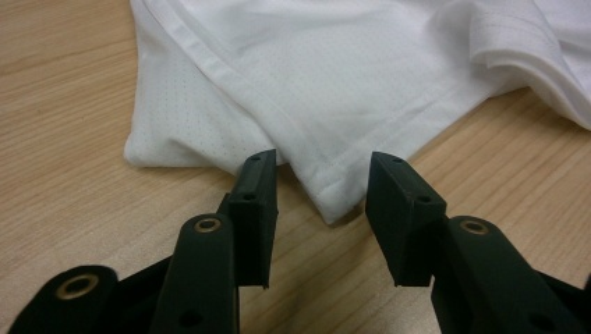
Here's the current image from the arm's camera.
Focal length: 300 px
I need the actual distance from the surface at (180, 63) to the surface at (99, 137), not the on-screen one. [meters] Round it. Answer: That's roughly 0.04 m.
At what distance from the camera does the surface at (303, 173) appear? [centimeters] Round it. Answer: Estimated at 10 cm.
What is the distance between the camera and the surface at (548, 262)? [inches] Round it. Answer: The camera is 4 in from the surface at (548, 262).
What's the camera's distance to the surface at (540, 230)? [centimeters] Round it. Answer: Its depth is about 11 cm.
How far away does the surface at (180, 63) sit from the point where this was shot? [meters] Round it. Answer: That's 0.12 m.
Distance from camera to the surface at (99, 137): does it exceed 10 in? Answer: no
